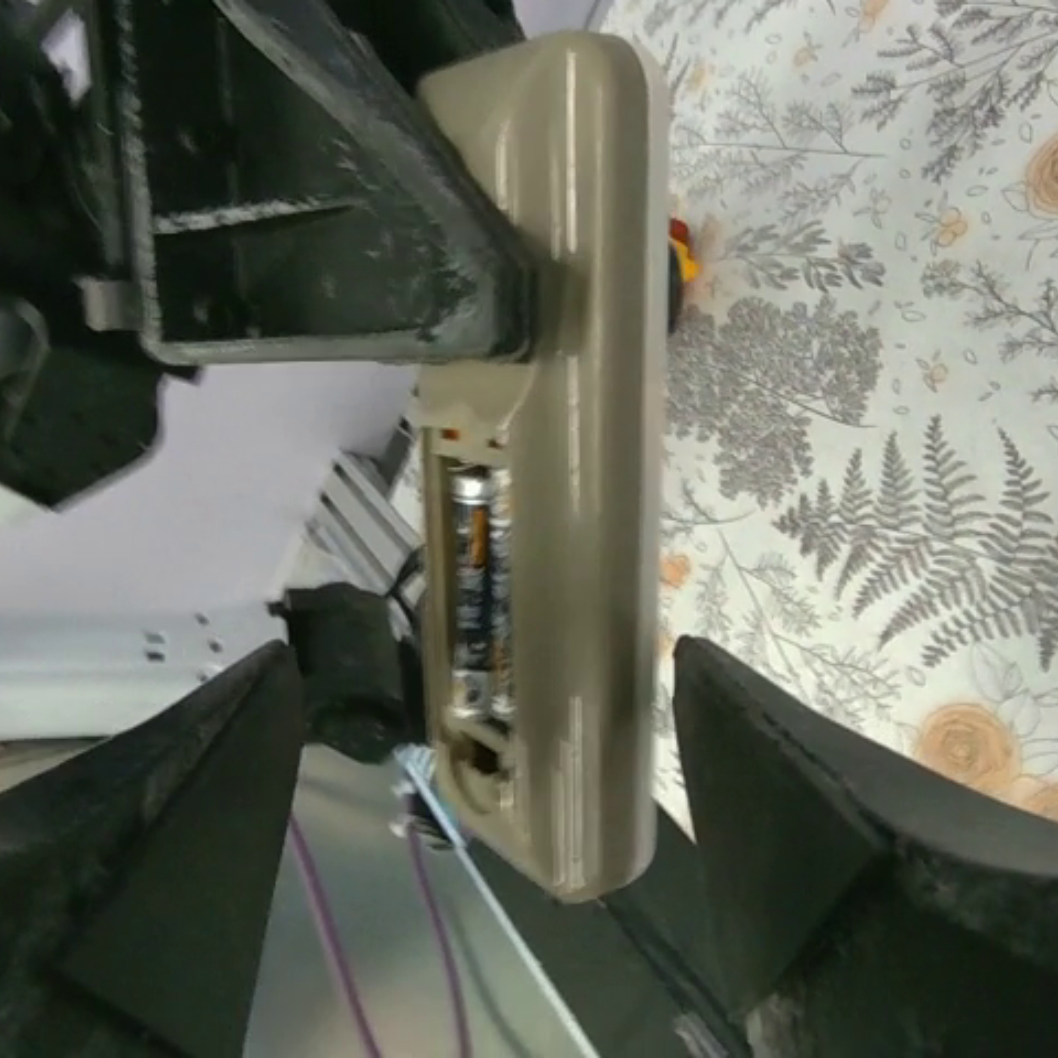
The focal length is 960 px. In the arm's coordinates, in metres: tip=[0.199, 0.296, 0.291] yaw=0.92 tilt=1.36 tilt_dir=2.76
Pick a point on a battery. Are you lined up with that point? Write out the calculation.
Battery: at (472, 638)
Where the gripper would land if lowered straight down: (494, 658)
Gap right in the image ≈ -0.004 m
Gap up in the image ≈ 0.003 m
Image right, in the arm's axes = (cos(yaw), sin(yaw)) = (cos(0.92), sin(0.92)) = (0.606, 0.796)
Image up, in the arm's axes = (-sin(yaw), cos(yaw)) = (-0.796, 0.606)
Move = gap right × image right + gap up × image up = -0.004 × (0.606, 0.796) + 0.003 × (-0.796, 0.606) = (-0.005, -0.001) m
Target = tip + move = (0.199, 0.296) + (-0.005, -0.001) = (0.194, 0.295) m
Length of the move = √((-0.005)² + (-0.001)²) = 0.005 m
Lined up (within 0.02 m)? 0.005 < 0.02, so yes
